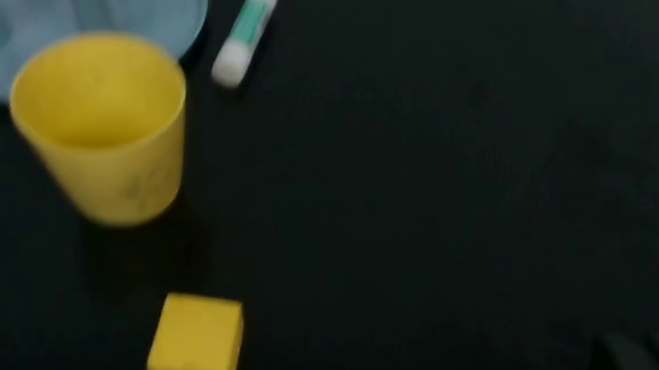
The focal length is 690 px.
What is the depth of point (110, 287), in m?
0.364
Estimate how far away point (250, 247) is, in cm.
38.9
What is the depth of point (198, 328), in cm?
31.9
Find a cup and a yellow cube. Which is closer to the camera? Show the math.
Cup: at (97, 102), depth ≈ 38.1 cm
Yellow cube: at (197, 345), depth ≈ 31.4 cm
Depths: 31.4 < 38.1
Answer: yellow cube
